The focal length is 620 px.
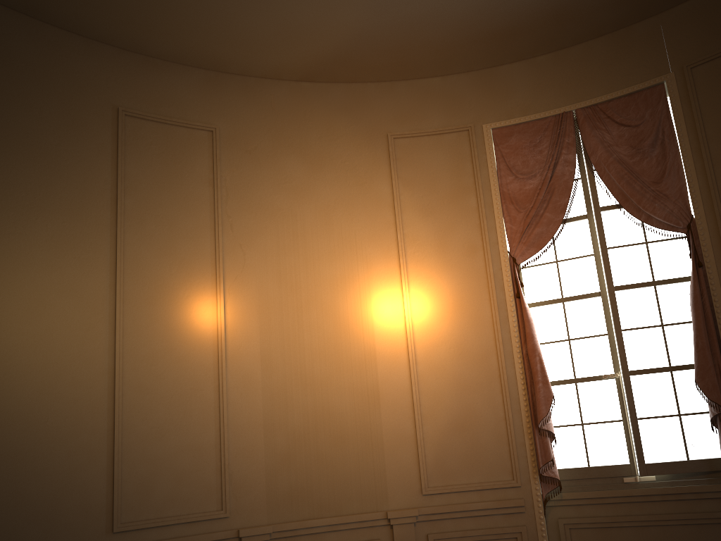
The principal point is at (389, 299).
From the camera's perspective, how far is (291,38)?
4.54 m

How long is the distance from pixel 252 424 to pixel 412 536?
135 centimetres

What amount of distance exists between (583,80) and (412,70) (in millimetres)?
1342

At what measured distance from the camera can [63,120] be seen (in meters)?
4.10

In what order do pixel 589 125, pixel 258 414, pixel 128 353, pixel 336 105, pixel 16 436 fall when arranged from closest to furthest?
pixel 16 436 < pixel 128 353 < pixel 258 414 < pixel 589 125 < pixel 336 105

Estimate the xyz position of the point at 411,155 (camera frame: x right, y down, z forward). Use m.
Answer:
(0.18, -1.16, 5.03)

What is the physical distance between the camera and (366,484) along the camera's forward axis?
4.41 meters

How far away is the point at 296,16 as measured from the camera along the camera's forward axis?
4323 mm

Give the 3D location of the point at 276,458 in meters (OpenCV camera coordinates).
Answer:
(-0.78, 1.09, 4.30)

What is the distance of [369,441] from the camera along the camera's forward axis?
4.48 m

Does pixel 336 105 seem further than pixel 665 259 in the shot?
Yes

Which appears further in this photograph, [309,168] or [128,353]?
[309,168]

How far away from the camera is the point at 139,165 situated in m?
4.36

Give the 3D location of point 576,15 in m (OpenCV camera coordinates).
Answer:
(1.37, -2.08, 4.57)

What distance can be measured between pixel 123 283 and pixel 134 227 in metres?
0.40

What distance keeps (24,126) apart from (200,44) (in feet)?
4.38

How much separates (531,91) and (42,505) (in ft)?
14.5

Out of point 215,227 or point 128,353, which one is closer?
point 128,353

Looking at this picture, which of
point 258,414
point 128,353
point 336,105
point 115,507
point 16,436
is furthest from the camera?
point 336,105

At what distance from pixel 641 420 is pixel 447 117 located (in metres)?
2.76

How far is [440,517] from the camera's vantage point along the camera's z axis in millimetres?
4375

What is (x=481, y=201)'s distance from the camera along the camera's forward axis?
16.0 ft

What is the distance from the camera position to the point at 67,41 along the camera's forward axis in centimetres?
424
